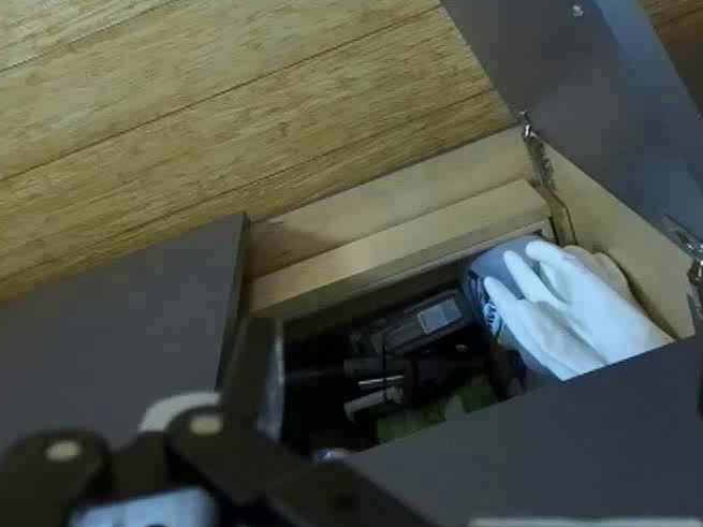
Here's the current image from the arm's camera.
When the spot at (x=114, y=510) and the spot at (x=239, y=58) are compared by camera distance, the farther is the spot at (x=239, y=58).
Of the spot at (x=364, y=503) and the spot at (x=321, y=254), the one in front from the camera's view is the spot at (x=364, y=503).
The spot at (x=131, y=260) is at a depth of 44.1 inches.
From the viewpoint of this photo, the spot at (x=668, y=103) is 16.9 inches away.
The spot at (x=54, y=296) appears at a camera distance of 43.5 inches.
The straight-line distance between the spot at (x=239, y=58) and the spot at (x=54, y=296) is 16.8 inches.
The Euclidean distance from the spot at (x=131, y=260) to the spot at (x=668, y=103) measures 33.4 inches.
